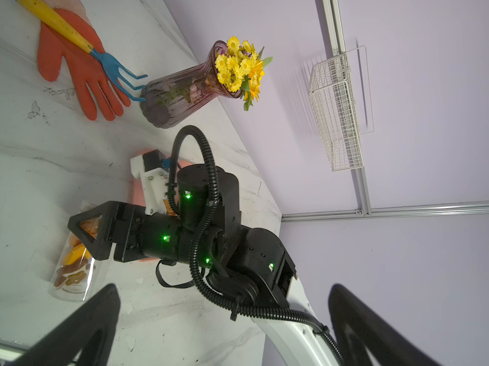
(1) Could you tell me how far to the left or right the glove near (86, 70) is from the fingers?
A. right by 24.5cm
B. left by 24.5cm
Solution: B
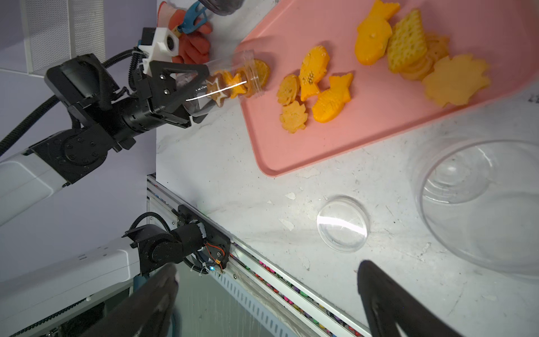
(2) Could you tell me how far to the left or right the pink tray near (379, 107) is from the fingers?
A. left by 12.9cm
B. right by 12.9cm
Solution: B
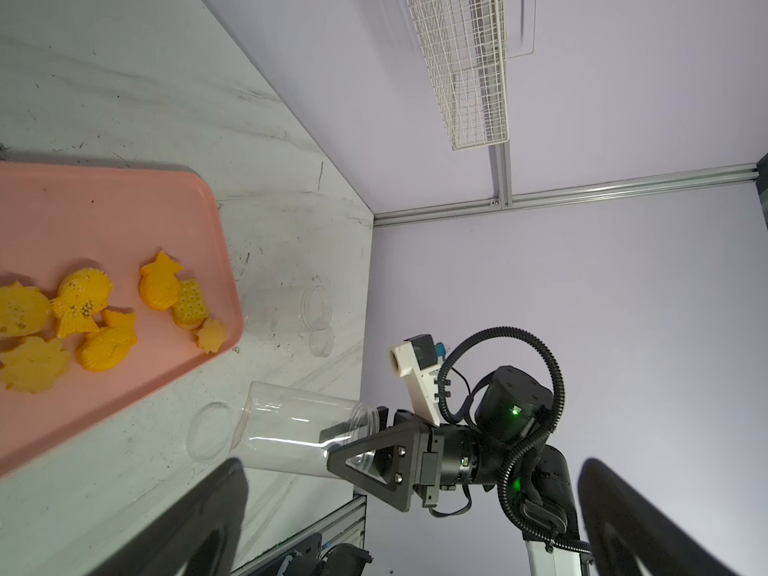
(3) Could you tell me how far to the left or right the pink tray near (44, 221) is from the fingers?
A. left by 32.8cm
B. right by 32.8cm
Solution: A
